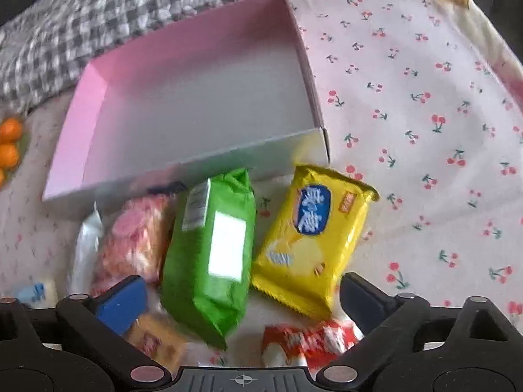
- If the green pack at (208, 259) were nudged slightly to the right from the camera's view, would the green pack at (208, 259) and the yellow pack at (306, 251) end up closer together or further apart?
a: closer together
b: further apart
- a
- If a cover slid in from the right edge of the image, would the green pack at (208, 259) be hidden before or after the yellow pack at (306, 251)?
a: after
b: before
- a
